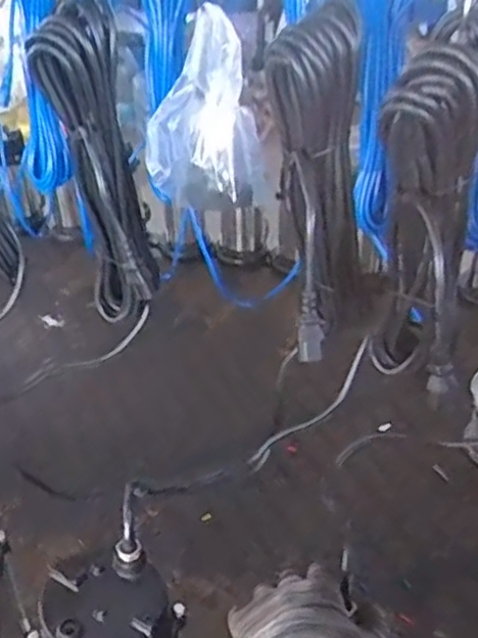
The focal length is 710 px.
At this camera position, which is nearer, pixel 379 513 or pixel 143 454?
pixel 379 513

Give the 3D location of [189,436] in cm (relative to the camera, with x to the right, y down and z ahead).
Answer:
(-8.2, 19.4, 116.9)

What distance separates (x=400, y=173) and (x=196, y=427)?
2.279 ft

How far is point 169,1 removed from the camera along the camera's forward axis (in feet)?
3.22

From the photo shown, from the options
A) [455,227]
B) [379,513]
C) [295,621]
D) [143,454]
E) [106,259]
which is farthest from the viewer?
[143,454]

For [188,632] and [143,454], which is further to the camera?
[143,454]

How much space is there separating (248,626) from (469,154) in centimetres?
43.5

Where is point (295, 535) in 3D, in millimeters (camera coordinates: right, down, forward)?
(84, 321, 1046)

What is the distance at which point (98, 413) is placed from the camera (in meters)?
1.19

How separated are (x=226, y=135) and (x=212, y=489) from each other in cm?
56.9

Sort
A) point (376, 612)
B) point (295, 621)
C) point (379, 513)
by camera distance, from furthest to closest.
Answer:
point (379, 513)
point (376, 612)
point (295, 621)

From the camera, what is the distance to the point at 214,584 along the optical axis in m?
0.93

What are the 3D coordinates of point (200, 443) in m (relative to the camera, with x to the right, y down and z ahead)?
(-0.063, 0.205, 1.161)

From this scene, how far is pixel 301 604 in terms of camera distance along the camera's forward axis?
20.94 inches

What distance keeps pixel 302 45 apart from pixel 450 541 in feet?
2.28

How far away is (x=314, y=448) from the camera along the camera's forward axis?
1098 mm

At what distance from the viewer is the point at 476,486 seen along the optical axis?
40.87 inches

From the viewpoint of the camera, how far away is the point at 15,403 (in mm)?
1195

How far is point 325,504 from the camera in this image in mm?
1047

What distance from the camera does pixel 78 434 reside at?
1.18 metres

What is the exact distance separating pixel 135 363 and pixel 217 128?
0.62 m

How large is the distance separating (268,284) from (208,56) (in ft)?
3.20

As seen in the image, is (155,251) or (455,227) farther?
(155,251)
